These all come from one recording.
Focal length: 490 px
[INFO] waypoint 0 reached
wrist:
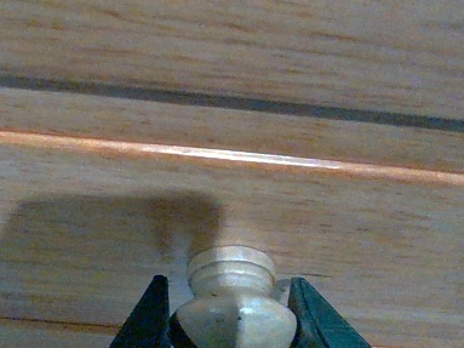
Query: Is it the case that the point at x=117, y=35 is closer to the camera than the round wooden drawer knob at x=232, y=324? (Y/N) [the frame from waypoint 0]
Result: Y
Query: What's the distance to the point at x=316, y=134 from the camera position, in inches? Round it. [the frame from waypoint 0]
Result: It's 3 inches away.
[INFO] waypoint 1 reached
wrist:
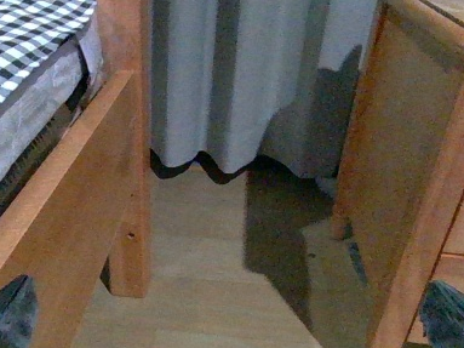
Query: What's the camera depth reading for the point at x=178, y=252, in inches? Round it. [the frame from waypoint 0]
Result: I'd estimate 4 inches.
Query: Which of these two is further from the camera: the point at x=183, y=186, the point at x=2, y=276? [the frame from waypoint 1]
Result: Probably the point at x=183, y=186.
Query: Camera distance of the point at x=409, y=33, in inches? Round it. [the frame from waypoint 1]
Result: 24 inches from the camera.
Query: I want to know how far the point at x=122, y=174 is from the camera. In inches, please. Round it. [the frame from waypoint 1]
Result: I'd estimate 21 inches.
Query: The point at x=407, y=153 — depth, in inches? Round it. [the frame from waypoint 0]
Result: I'd say 3 inches.
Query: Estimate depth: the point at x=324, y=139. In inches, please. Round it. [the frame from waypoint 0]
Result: Estimated at 3 inches.
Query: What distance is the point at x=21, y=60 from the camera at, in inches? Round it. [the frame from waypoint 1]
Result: Close to 13 inches.
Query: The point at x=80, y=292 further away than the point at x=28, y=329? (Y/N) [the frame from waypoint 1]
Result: Y
